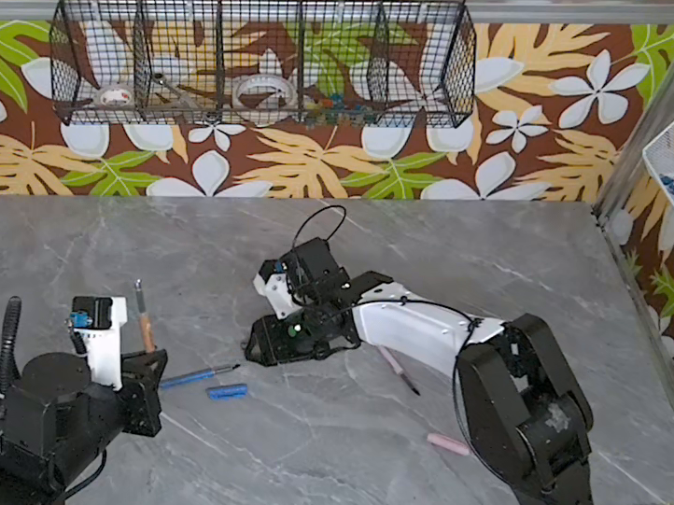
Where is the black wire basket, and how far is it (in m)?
(142, 50), 0.985 m
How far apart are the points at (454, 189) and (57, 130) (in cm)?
71.0
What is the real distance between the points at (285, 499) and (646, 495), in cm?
47.5
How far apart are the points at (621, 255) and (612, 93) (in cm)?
30.2
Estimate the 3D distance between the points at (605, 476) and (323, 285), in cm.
46.9
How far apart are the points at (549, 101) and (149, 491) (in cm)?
85.4
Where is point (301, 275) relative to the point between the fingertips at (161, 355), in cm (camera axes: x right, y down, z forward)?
16.6, -8.9, 10.5
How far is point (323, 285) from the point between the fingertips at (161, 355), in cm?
22.3
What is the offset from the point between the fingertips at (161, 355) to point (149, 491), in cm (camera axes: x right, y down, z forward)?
-3.2, 19.7, 14.2
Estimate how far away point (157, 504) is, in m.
0.900
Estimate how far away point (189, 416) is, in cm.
97.0
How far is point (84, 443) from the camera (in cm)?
61.6
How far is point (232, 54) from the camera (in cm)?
99.1
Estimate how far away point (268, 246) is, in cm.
117.9
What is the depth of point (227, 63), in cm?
100.7
